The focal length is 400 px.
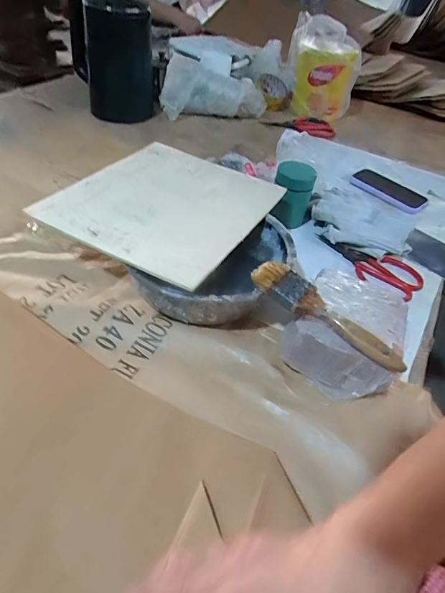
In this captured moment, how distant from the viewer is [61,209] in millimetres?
496

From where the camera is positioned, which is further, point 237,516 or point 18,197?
point 18,197

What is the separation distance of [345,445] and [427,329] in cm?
24.5

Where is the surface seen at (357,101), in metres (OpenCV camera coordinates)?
(0.446, -0.646, 1.342)

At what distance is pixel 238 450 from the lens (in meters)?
0.370

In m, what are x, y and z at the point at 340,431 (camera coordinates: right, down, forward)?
(0.116, 0.133, 0.396)

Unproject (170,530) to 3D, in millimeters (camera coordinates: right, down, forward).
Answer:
(-41, 186, 321)

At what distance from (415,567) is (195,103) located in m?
1.004

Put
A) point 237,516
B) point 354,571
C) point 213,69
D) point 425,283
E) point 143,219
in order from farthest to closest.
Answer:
point 213,69, point 425,283, point 143,219, point 237,516, point 354,571

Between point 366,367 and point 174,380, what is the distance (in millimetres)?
201

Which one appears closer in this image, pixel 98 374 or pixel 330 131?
pixel 98 374

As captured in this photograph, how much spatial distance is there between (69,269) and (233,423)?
0.299 m

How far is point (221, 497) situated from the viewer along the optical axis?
0.338m

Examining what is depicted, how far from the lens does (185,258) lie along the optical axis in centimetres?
46.4

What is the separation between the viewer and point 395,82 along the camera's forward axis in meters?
1.323

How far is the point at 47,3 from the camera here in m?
2.277

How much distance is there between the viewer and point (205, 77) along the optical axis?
3.331 ft

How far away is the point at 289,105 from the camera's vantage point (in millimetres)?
1150

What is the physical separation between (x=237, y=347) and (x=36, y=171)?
0.537m

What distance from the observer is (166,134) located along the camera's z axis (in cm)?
96.5

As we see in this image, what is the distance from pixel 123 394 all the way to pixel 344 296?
0.903ft

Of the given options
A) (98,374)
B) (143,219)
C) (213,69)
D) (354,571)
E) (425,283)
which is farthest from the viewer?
(213,69)
